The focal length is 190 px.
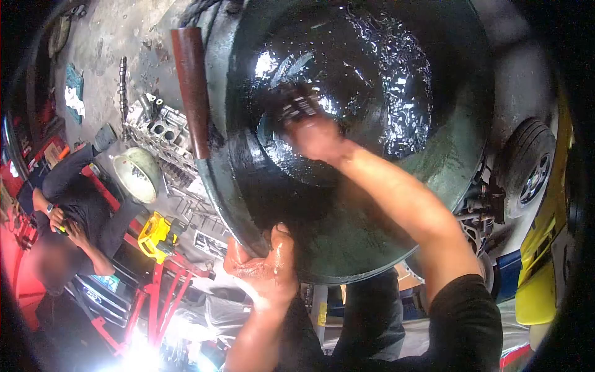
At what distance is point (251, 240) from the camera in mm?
173

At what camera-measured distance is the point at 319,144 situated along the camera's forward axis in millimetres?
324

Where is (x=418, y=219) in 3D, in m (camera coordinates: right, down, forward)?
(0.199, 0.042, 0.243)

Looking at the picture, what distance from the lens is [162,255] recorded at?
1.028m

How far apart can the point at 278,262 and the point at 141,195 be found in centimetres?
103.6

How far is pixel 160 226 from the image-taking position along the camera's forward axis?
1.061 meters

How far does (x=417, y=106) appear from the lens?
379mm

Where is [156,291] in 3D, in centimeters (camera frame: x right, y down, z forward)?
(-112.5, 84.2, 116.8)

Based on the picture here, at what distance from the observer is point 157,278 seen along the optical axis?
124.5 centimetres

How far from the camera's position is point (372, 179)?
29.9cm

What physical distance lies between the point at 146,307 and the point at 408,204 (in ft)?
6.279

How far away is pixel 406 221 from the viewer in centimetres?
26.1

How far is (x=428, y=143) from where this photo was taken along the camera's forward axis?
1.372 feet

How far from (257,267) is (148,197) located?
90.9 centimetres

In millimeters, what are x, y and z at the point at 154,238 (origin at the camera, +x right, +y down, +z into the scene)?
(-908, 310, 1022)

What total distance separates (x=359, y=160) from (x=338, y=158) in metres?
0.037
